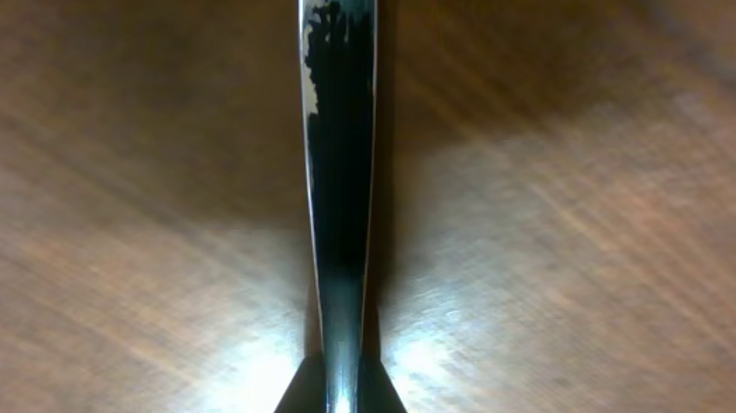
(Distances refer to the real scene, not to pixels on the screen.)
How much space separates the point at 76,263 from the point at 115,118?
0.032 meters

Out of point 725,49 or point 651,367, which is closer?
point 725,49

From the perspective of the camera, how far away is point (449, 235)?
3.26 inches

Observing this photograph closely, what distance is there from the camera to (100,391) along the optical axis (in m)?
0.097

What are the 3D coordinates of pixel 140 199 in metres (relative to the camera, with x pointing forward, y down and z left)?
(0.077, -0.001, 0.040)

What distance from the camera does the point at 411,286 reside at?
8.7cm

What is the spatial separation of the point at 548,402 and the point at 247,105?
90 mm

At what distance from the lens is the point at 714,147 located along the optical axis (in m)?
0.077

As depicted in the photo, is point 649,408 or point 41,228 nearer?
point 41,228

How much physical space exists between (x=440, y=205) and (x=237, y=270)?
0.130 ft

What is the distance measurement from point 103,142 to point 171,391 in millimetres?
58

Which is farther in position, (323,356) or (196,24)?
(323,356)

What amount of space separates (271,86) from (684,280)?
0.084 m

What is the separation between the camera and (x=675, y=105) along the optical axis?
0.243 feet

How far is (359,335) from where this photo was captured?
0.090m

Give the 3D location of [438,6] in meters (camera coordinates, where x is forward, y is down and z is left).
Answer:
(0.066, -0.029, -0.010)

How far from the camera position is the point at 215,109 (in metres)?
0.071

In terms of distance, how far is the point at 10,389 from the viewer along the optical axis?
97 millimetres

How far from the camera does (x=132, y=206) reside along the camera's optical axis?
0.078 m

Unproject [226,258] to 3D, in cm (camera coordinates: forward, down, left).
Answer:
(8.3, 1.0, 2.7)

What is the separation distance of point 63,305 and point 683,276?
12.0cm
